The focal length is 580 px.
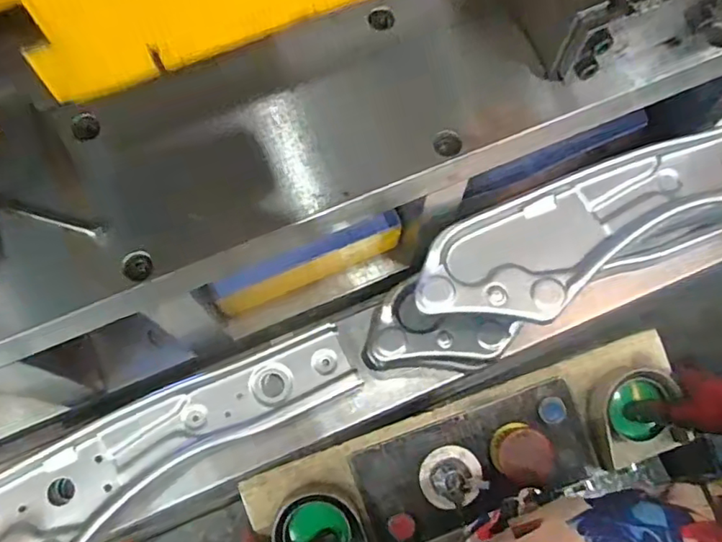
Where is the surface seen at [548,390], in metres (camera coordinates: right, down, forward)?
(0.210, 0.136, 0.627)

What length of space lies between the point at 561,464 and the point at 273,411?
31.8cm

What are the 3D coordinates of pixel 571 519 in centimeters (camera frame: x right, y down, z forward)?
(10.7, 12.7, 27.6)

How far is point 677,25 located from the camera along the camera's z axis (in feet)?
1.545

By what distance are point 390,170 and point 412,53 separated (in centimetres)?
9.7

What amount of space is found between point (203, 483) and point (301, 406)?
148 mm

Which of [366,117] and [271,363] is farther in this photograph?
[271,363]

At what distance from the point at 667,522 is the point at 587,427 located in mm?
400

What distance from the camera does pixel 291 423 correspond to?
59.0 cm

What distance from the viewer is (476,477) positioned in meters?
0.600

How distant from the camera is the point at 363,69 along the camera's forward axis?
50.6cm

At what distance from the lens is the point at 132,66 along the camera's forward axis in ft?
0.640

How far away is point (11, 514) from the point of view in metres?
0.525

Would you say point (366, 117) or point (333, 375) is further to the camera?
point (333, 375)

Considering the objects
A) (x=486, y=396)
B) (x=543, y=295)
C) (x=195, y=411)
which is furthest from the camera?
(x=486, y=396)

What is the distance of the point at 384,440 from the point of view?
613 mm

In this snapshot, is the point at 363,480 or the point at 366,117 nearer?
the point at 366,117

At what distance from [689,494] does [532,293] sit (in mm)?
252

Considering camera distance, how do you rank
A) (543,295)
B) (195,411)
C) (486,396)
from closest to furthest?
1. (543,295)
2. (195,411)
3. (486,396)

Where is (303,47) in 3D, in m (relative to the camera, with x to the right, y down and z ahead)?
(-0.046, -0.178, 0.501)

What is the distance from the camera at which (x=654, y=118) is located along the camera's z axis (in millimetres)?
627

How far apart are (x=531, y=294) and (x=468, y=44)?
8.36 inches

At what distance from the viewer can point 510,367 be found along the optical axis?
0.792 meters
